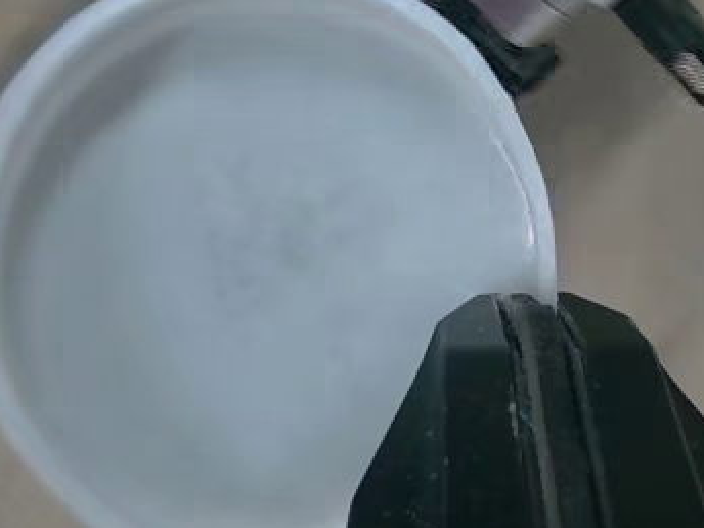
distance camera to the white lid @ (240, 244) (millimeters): 104
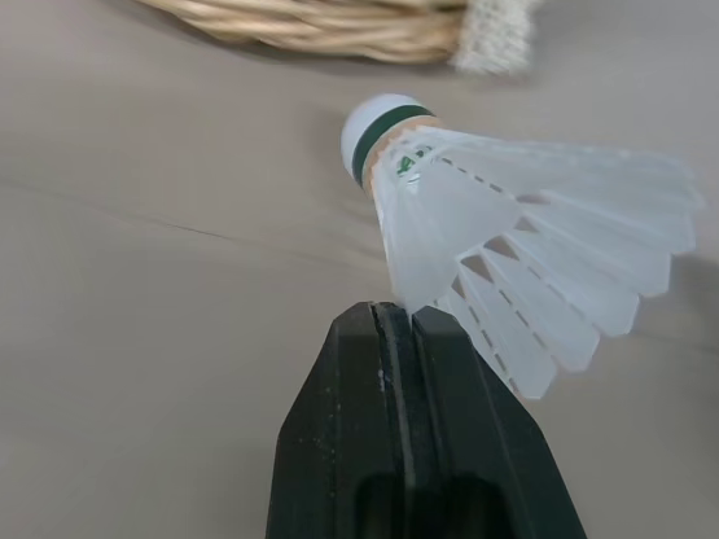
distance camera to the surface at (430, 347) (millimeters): 72
